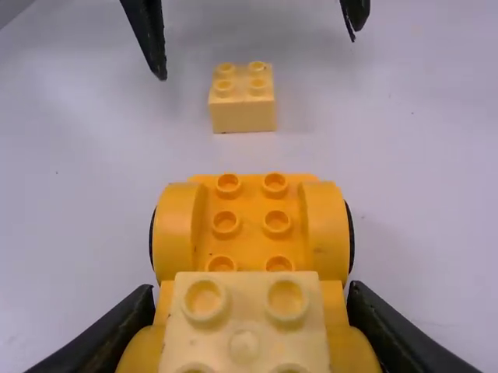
Question: How far is the pale yellow top brick at column 244, row 338 from where the picture was taken?
Answer: around 5.9 centimeters

